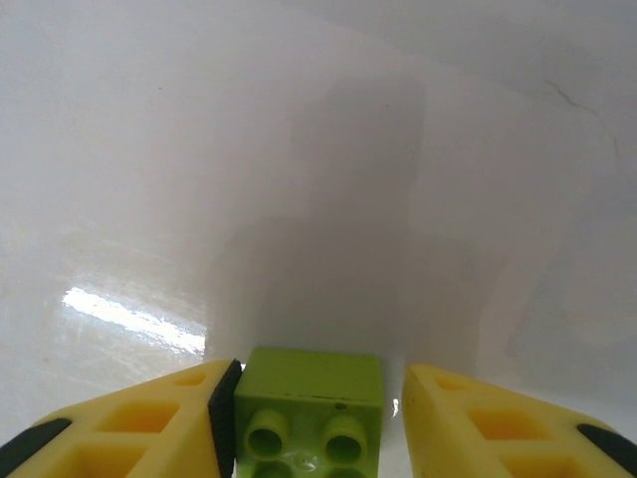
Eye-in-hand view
The surface at 318,47: less than 30 mm from camera? (yes/no) Answer: No.
hey which is further back, the surface at 181,364 or the surface at 154,413 Answer: Probably the surface at 181,364.
Work out how far the surface at 154,413 is from the surface at 582,369. Answer: I'd say 97 mm.
distance camera the surface at 225,232 Answer: Looks like 93 mm.
Give me the range from the camera to the surface at 347,438. Answer: The depth is 83 mm.
Camera distance of the surface at 326,256? Answer: The surface at 326,256 sits about 92 mm away.
Where along the depth axis is the surface at 582,369, counting from the camera? Answer: Estimated at 94 mm.
